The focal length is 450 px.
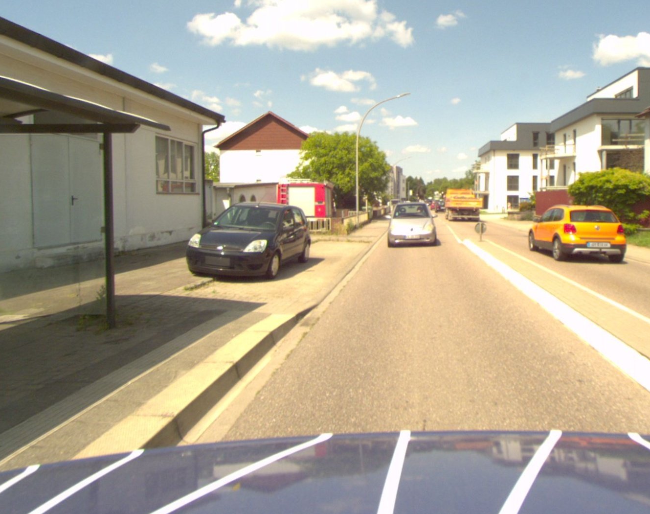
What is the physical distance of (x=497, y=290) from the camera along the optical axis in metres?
7.82

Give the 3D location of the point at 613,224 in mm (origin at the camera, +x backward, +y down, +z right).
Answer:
(-10197, -778, 7401)

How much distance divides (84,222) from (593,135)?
41.6 m

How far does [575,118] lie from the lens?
1598 inches

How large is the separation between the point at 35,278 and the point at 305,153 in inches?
1184

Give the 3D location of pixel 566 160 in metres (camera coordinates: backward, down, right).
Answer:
(-45.18, -10.66, 27.27)

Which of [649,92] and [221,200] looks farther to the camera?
[649,92]

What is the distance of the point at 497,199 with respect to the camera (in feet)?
222

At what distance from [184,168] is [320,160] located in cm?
2076

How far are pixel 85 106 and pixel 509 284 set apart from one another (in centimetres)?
1111

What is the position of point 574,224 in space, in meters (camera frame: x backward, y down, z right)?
(-9.68, -0.73, 5.98)

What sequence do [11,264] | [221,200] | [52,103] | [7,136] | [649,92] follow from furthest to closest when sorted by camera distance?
[649,92], [221,200], [52,103], [11,264], [7,136]

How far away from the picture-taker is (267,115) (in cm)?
4129

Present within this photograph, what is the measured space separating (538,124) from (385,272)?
6654 cm

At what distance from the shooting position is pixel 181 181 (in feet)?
56.2

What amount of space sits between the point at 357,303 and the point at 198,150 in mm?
12518

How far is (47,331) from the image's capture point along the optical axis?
617 cm

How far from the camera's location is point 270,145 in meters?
41.7

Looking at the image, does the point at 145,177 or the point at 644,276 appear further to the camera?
the point at 145,177

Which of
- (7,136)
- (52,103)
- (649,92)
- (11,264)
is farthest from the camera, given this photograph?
(649,92)

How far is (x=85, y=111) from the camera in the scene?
12121 mm

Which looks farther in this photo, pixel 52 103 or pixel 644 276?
pixel 52 103

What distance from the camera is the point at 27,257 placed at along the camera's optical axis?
1071cm
